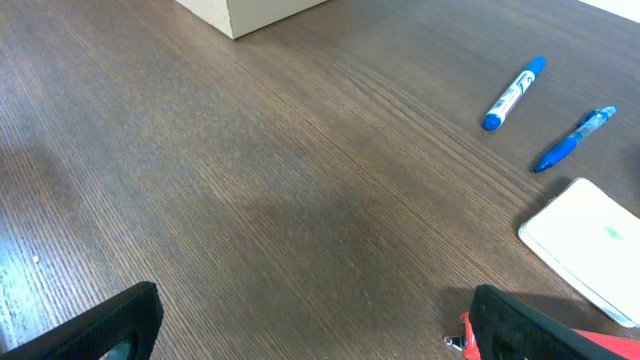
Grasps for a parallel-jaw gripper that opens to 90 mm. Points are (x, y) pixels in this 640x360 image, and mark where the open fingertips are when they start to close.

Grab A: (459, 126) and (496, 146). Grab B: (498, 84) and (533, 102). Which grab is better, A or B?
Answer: B

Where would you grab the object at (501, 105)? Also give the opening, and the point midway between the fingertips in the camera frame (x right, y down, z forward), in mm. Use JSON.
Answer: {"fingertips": [[498, 86], [531, 102]], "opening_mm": 36, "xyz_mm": [202, -87, 329]}

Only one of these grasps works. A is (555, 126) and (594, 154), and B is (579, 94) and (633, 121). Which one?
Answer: A

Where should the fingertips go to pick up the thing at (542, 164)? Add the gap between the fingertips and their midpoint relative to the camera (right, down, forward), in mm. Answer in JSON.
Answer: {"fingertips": [[558, 129], [592, 150]], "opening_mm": 32, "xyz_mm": [237, -36, 295]}

